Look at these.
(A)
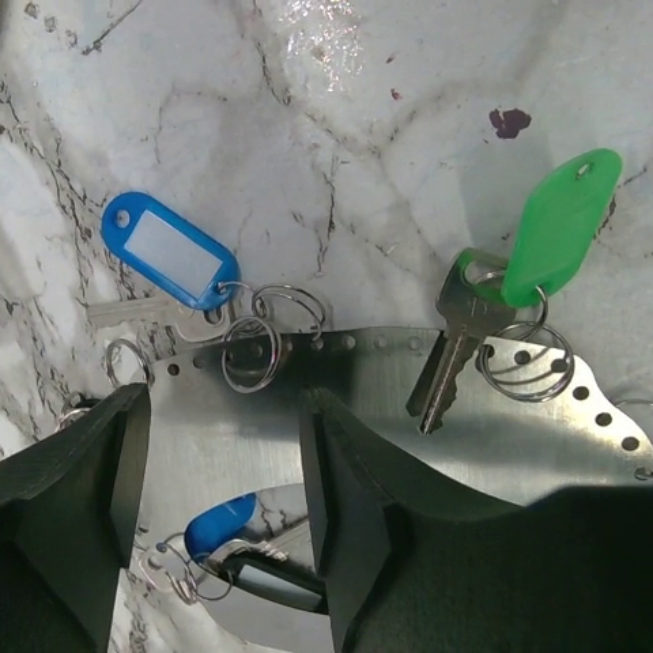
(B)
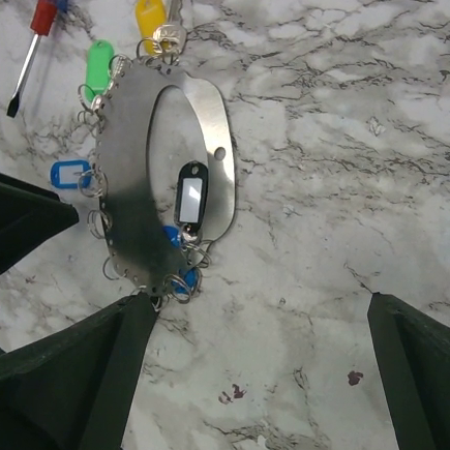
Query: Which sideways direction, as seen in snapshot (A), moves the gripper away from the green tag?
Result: Left.
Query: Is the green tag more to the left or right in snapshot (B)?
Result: Left.
